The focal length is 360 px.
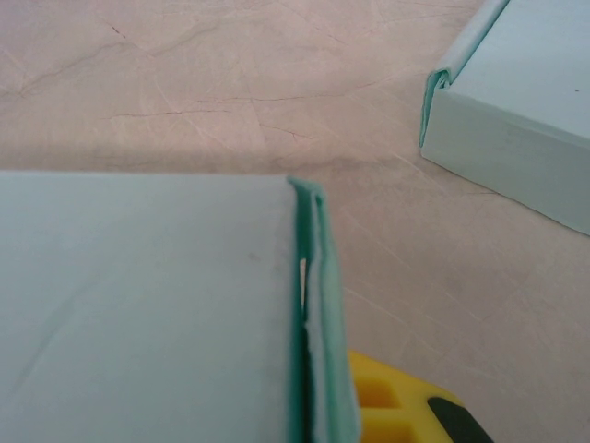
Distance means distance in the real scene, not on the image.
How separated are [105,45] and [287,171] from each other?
6.10 inches

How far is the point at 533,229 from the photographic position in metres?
0.130

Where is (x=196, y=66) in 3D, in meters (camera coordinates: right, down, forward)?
(-0.052, -0.086, 0.198)

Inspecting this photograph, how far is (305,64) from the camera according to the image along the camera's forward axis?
0.605 ft

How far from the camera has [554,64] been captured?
109 millimetres

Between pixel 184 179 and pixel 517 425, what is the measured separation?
152mm

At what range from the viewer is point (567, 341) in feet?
0.371

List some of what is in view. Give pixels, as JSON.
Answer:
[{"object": "doubled-over box wall", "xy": [309, 305]}]

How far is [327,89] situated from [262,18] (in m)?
0.069

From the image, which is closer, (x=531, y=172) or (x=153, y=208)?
(x=531, y=172)

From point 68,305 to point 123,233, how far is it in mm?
35

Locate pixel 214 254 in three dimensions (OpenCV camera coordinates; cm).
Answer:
(-2.8, 1.2, 13.3)

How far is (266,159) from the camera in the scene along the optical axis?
0.163 meters

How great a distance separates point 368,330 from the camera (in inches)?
4.91

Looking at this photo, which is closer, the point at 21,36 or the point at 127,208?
the point at 127,208

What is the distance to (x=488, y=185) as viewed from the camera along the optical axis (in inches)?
5.37

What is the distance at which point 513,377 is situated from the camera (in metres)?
0.112

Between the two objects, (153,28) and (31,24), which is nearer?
(153,28)
